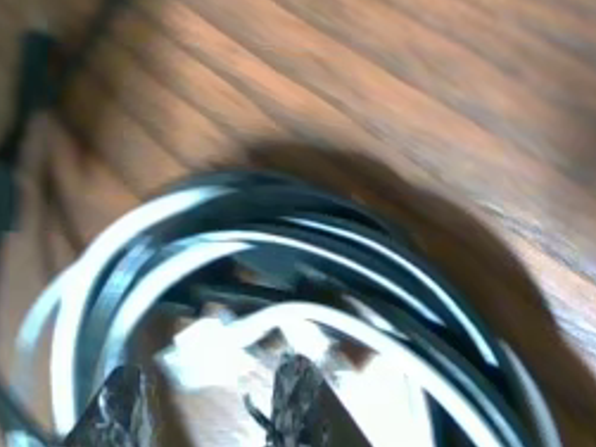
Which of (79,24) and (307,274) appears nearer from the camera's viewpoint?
(307,274)

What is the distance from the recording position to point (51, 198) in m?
0.212

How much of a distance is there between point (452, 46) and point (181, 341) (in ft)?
0.301

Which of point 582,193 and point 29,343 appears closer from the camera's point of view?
point 582,193

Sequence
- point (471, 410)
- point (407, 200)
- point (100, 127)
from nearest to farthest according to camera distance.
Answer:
point (471, 410), point (407, 200), point (100, 127)

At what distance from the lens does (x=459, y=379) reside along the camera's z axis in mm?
141

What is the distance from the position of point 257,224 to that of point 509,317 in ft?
0.166

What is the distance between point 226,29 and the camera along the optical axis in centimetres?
18.0

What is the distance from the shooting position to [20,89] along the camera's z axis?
21.7cm

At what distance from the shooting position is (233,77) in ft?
0.587

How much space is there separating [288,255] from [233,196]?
1.9cm

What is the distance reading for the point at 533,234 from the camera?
0.484 ft

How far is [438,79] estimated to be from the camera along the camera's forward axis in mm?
155

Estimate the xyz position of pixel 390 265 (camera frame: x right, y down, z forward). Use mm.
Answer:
(17, 8, 152)

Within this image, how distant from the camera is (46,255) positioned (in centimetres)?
21.3

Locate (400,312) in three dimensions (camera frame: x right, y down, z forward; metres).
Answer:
(0.018, 0.016, 0.149)

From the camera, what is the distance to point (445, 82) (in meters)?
0.154

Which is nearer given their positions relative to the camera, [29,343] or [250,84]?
[250,84]

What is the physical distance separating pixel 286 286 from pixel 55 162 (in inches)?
3.39

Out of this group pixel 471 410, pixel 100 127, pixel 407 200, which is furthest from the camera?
pixel 100 127

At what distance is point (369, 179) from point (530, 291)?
0.124ft

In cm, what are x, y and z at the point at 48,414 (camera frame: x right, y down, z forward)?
(-7.1, 5.4, 21.5)

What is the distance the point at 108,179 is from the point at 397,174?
8.1 centimetres
